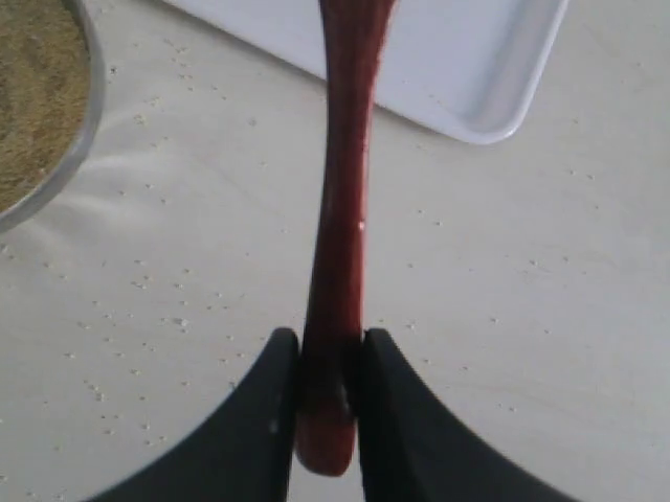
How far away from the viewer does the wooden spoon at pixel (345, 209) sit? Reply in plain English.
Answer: From where the picture was taken, the wooden spoon at pixel (345, 209) is about 0.108 m away.
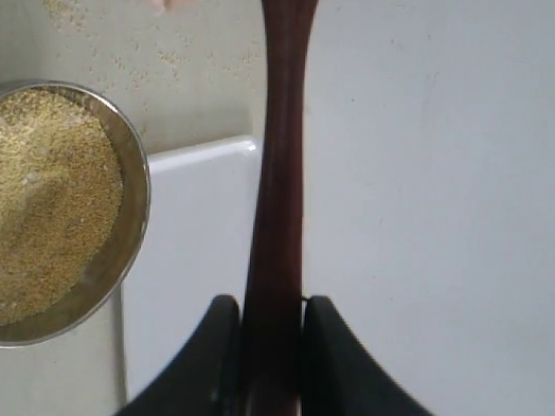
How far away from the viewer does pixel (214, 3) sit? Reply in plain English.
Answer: From where the picture was taken, pixel (214, 3) is about 0.453 m away.
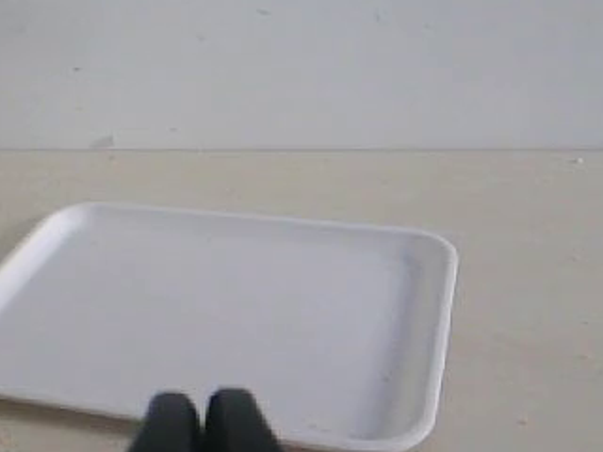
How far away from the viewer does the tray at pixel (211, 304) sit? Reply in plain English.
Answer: From where the picture was taken, the tray at pixel (211, 304) is about 0.517 m away.
